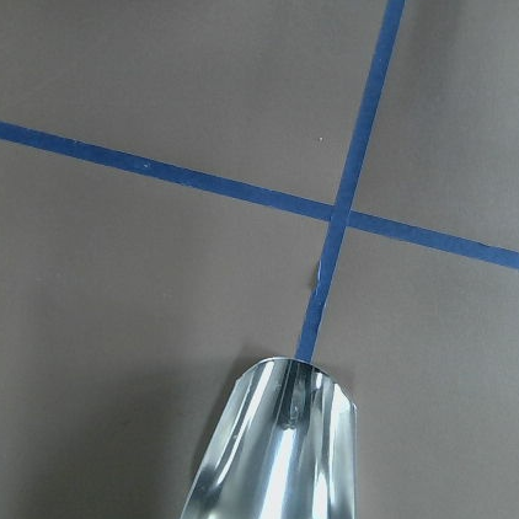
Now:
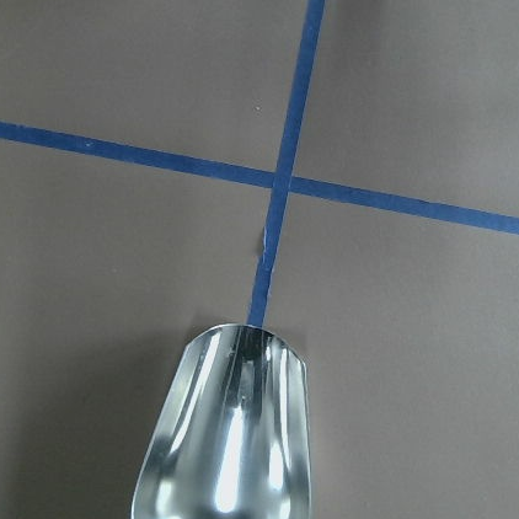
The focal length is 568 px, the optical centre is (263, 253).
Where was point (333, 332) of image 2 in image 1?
[382, 371]
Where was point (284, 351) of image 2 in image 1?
[333, 388]
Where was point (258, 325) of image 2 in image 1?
[307, 360]
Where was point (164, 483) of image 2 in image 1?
[206, 517]
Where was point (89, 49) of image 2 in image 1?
[153, 68]
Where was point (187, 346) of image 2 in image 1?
[238, 378]
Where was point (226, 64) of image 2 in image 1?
[292, 92]
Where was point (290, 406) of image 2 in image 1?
[336, 444]
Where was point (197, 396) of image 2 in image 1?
[244, 429]
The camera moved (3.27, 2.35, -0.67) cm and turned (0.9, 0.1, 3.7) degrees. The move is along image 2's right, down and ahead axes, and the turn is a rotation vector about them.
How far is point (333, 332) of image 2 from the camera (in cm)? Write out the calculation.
Same point in image 1: (382, 371)
Lens distortion: small
Corrected for the turn = (382, 371) rotated by (-0.9, -0.1, -3.7) degrees = (389, 372)
Shift in x = 389 - 333 = 56 px
Pixels from centre = 389 - 263 = 126 px
Depth = (focal length * move right - pixels from centre * move ahead) / shift = (568 * 3.27 - 126 * (-0.67)) / 56 = (1857.36 - (-84.42)) / 56 = 1941.78 / 56 = 34.7 cm
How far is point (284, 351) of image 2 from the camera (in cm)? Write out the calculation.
Same point in image 1: (333, 388)
Lens distortion: small
Corrected for the turn = (333, 388) rotated by (-0.9, -0.1, -3.7) degrees = (341, 393)
Shift in x = 341 - 284 = 57 px
Pixels from centre = 341 - 263 = 78 px
Depth = (focal length * move right - pixels from centre * move ahead) / shift = (568 * 3.27 - 78 * (-0.67)) / 57 = (1857.36 - (-52.26)) / 57 = 1909.62 / 57 = 33.5 cm
